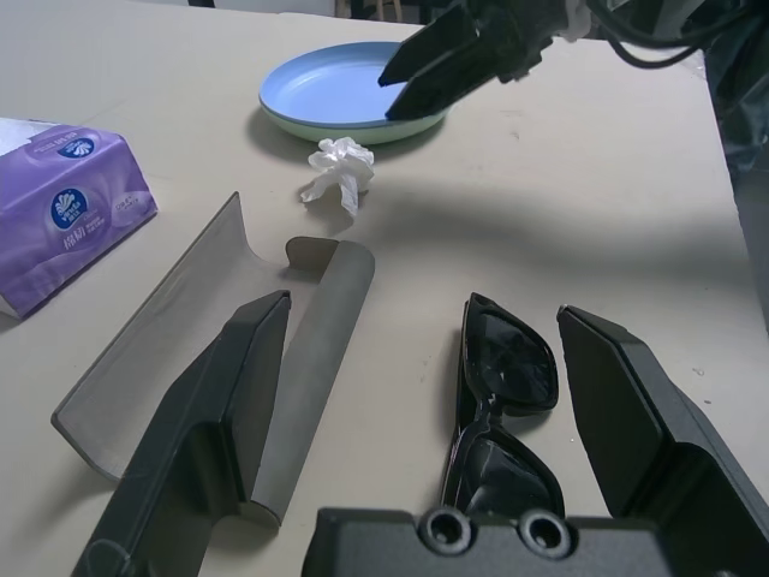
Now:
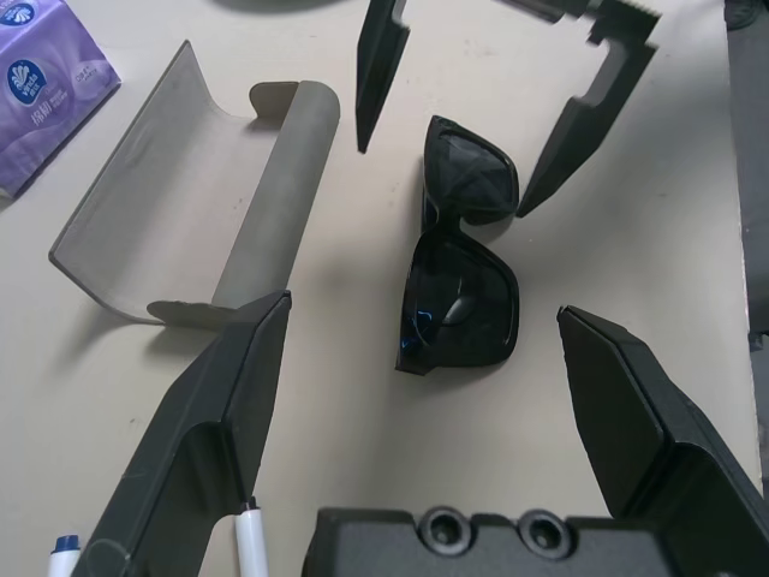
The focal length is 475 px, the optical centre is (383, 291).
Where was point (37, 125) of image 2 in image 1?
[67, 249]
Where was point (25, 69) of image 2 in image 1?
[71, 196]
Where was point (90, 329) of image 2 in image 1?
[71, 491]
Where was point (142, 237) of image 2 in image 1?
[152, 386]
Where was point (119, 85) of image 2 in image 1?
[155, 214]
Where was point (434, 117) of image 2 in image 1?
[473, 294]
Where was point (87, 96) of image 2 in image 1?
[122, 223]
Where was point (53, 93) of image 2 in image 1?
[91, 219]
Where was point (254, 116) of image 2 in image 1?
[286, 263]
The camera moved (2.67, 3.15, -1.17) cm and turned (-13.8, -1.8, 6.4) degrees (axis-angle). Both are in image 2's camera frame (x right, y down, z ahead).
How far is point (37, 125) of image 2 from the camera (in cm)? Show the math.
In image 1: (67, 249)
Lens distortion: small
With the camera's turn undone = (67, 249) rotated by (13.8, 1.8, -6.4) degrees = (66, 168)
Shift in y = 168 - 125 = 43 px
Pixels from centre = 168 - 291 = -123 px
Depth = (focal length * move down - pixels from centre * move ahead) / shift = (475 * 3.15 - (-123) * (-1.17)) / 43 = (1496.25 - 143.91) / 43 = 1352.34 / 43 = 31.4 cm
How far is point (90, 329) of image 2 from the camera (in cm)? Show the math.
In image 1: (71, 491)
Lens distortion: small
With the camera's turn undone = (71, 491) rotated by (13.8, 1.8, -6.4) degrees = (129, 393)
Shift in y = 393 - 329 = 64 px
Pixels from centre = 393 - 291 = 102 px
Depth = (focal length * move down - pixels from centre * move ahead) / shift = (475 * 3.15 - 102 * (-1.17)) / 64 = (1496.25 - (-119.34)) / 64 = 1615.59 / 64 = 25.2 cm
